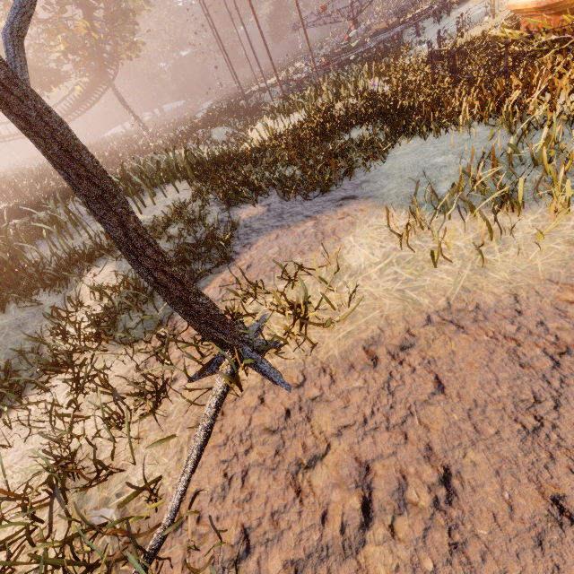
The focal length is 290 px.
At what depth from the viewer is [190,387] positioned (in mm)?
2680

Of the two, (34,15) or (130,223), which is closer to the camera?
(130,223)

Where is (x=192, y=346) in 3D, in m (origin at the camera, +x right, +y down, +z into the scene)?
(-1.02, 0.64, 3.09)

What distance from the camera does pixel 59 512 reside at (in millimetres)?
2150

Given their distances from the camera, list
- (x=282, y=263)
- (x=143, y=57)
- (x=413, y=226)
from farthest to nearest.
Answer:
1. (x=143, y=57)
2. (x=282, y=263)
3. (x=413, y=226)

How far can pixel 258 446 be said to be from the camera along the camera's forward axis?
2.05 metres

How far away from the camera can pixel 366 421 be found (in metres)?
1.90

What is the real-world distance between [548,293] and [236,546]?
8.58 ft

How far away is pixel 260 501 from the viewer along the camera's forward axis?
5.86 ft

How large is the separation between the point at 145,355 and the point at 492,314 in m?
3.33

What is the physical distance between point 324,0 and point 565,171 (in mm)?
94739

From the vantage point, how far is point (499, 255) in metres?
2.44

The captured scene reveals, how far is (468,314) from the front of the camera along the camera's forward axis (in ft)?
7.10

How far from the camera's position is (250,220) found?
5.02 m

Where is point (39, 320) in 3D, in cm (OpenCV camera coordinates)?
(-385, 52, 445)

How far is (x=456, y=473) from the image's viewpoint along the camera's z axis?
5.04 feet

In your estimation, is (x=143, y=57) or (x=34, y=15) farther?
(x=143, y=57)

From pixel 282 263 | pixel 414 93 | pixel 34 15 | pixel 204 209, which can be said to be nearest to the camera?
pixel 282 263

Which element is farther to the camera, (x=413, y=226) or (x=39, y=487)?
(x=413, y=226)

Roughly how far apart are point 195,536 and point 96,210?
6.64 feet

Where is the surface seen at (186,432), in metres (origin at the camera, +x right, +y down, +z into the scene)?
(-0.81, 1.18, 2.33)

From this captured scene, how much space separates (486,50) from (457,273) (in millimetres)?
14516

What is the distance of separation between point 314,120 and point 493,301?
1029cm
